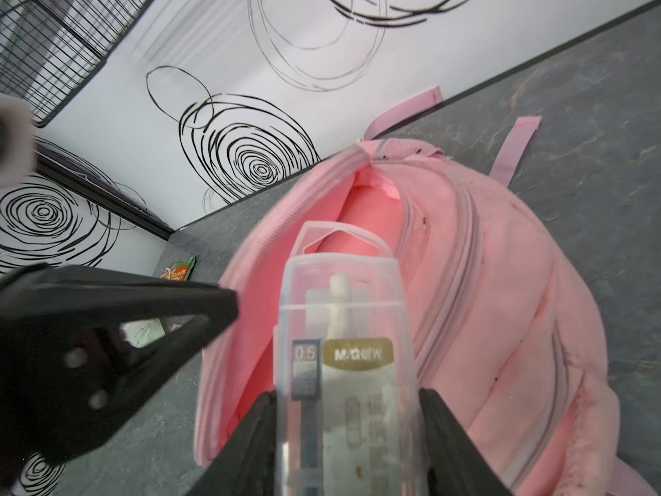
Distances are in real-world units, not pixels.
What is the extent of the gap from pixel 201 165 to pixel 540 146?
65.1 cm

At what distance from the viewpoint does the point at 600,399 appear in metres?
0.149

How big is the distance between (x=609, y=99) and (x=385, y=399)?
0.384m

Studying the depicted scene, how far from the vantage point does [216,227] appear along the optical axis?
26.80 inches

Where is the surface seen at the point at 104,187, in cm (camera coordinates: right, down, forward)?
(-59.8, -15.1, 77.4)

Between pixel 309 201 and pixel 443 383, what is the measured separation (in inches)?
4.63

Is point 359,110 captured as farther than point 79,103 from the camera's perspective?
No

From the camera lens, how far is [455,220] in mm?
162

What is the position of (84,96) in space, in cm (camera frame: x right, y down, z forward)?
(-46.9, -27.2, 55.8)

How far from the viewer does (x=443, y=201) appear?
6.64 inches

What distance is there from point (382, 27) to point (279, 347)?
17.51 inches

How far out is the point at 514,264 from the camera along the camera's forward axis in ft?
0.520

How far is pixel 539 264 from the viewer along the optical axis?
158 mm

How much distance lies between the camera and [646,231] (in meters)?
0.208

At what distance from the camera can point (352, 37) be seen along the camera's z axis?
401mm

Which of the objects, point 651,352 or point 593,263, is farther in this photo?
point 593,263

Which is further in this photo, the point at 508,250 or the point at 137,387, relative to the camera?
the point at 508,250
